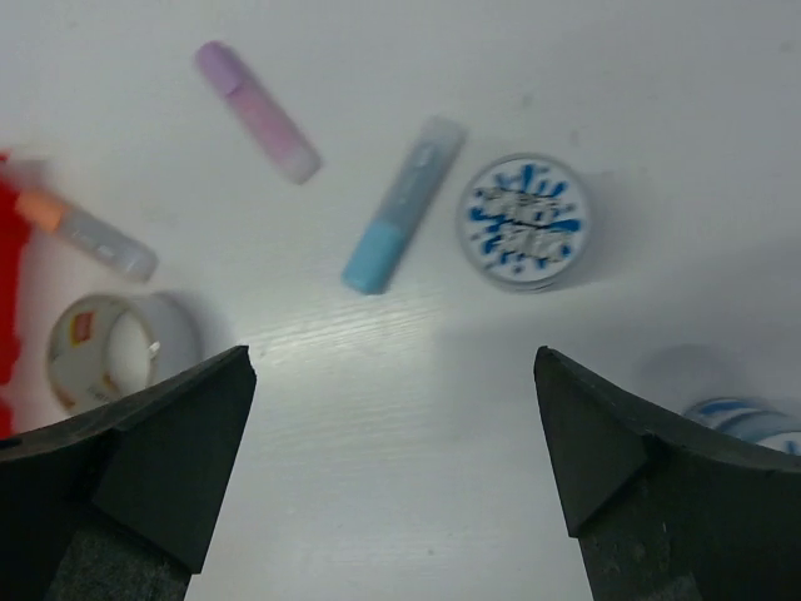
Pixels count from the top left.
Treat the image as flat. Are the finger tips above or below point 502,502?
Above
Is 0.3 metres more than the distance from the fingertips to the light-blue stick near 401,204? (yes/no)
Yes
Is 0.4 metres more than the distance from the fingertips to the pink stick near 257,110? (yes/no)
Yes
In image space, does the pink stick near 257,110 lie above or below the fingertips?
Above
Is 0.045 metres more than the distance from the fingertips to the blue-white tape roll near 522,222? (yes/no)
No
